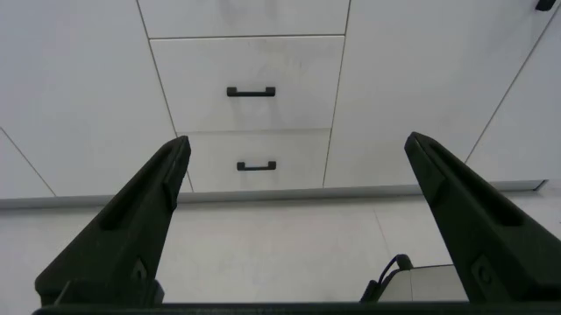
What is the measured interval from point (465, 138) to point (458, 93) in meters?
0.153

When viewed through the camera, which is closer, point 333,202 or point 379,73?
point 379,73

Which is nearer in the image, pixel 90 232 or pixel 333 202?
pixel 90 232

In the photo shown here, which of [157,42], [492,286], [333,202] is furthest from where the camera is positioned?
[333,202]

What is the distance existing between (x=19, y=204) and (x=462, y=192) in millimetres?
1154

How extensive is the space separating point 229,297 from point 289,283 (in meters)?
0.155

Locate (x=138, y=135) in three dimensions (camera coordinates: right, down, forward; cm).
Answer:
(-33.2, -5.6, 68.1)

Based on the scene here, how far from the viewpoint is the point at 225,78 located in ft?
1.960

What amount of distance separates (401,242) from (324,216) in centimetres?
22.8

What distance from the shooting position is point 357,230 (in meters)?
0.844

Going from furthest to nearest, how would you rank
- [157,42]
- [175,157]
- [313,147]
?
[313,147]
[157,42]
[175,157]

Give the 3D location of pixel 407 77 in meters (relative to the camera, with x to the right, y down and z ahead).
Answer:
(0.277, -0.175, 0.618)

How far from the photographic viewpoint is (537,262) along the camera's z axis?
0.227 feet

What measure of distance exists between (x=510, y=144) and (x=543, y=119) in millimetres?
88

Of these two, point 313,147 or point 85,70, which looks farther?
point 313,147

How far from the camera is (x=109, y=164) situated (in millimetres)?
738

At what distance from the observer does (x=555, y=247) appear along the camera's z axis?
2.87 inches

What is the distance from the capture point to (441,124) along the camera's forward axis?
27.80 inches

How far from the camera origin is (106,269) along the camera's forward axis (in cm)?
6.8

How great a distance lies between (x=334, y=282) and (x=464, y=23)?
0.646 meters

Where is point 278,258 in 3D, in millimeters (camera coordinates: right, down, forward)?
(-1, 270, 779)

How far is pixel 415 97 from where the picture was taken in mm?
651

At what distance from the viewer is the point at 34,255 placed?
76.9cm
